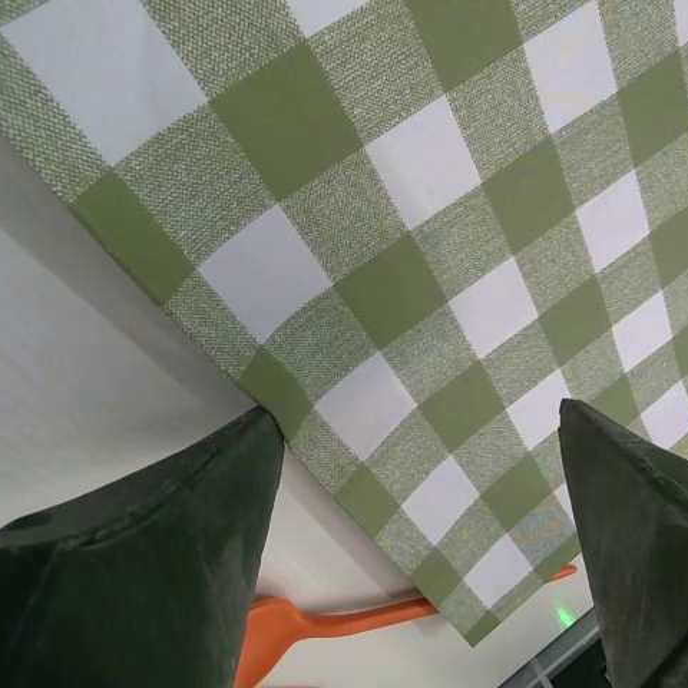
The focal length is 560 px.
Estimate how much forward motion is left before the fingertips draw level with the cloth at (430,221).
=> 37 mm
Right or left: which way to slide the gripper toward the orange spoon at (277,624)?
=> left
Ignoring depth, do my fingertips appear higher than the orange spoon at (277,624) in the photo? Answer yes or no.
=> yes
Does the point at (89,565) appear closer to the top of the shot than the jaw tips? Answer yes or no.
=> no
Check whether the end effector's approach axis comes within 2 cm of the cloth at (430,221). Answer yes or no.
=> no
